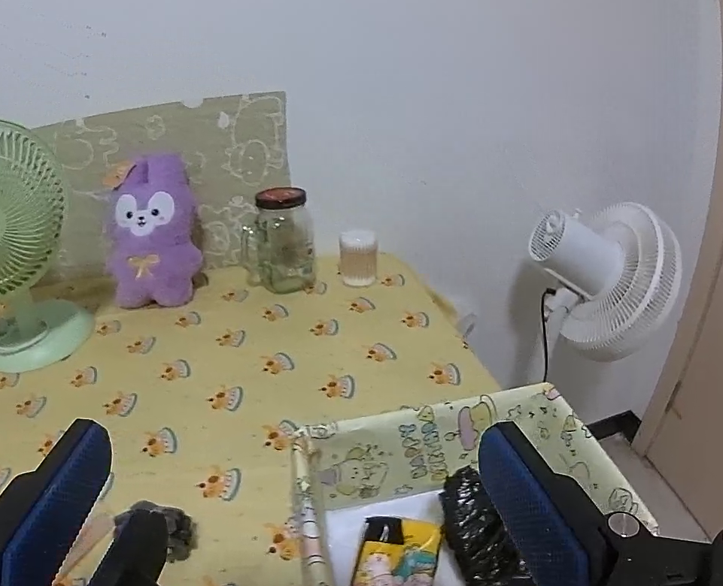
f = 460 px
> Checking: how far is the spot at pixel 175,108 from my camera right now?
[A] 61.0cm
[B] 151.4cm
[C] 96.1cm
[A] 61.0cm
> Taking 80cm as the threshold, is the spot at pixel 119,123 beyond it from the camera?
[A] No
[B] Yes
[A] No
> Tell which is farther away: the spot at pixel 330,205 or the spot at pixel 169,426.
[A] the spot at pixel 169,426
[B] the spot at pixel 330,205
[B] the spot at pixel 330,205
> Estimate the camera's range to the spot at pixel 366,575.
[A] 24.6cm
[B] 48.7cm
[A] 24.6cm
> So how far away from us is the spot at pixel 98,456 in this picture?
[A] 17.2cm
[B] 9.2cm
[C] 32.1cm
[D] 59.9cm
[B] 9.2cm
